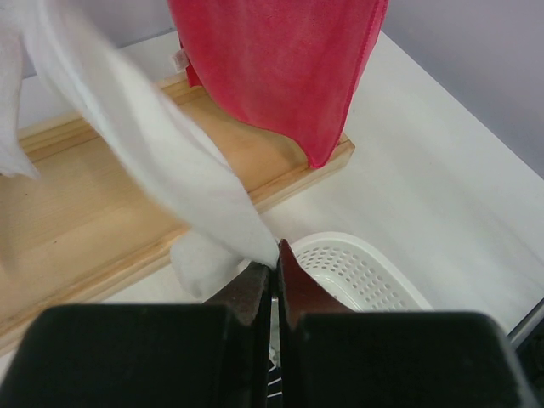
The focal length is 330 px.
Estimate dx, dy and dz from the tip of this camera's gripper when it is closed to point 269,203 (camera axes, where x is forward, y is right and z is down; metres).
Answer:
(0.293, -0.009, -0.021)

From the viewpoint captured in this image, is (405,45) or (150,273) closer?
(150,273)

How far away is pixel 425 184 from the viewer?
0.516 meters

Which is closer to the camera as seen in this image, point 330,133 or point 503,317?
point 330,133

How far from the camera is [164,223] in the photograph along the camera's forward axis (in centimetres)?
43.2

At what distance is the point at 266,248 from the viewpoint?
0.404 feet

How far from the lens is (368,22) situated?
0.954 feet

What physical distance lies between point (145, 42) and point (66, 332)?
656 millimetres

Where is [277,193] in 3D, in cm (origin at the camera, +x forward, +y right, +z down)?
(42.9, 0.1, -1.6)

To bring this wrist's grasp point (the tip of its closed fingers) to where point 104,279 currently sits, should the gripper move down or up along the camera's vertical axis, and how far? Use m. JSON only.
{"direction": "down", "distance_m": 0.059}

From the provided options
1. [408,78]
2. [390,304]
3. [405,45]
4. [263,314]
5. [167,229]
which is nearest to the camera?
[263,314]

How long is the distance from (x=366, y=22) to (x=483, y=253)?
0.366 meters

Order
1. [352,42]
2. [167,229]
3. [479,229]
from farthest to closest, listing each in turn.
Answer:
[479,229] > [167,229] > [352,42]

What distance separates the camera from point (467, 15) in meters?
0.583

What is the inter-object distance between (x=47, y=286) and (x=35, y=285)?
0.045 ft

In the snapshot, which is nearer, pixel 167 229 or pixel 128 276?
pixel 128 276

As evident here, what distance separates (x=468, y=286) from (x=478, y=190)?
0.164m

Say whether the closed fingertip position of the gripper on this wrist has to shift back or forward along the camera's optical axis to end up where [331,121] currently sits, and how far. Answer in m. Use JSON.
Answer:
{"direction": "forward", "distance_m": 0.240}

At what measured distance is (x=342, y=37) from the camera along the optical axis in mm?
316

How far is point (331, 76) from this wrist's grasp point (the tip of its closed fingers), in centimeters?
26.6

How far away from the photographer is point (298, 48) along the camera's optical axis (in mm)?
345

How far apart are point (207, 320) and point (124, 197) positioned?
45.2cm

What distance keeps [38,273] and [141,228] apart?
4.87 inches

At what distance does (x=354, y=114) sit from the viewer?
1.846ft

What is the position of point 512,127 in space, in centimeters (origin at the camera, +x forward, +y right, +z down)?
(60.9, 43.7, -14.5)

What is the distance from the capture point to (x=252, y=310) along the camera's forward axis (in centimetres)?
7.7

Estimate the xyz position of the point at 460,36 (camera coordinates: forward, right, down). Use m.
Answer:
(0.611, 0.340, -0.313)
